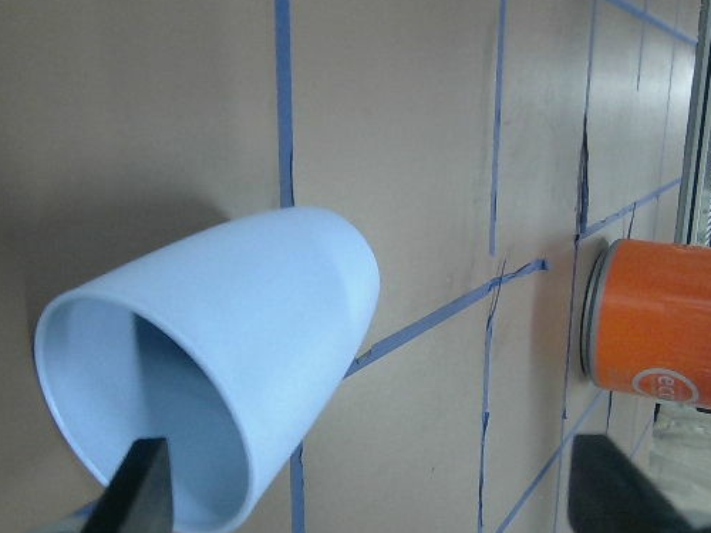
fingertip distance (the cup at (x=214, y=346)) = 2 inches
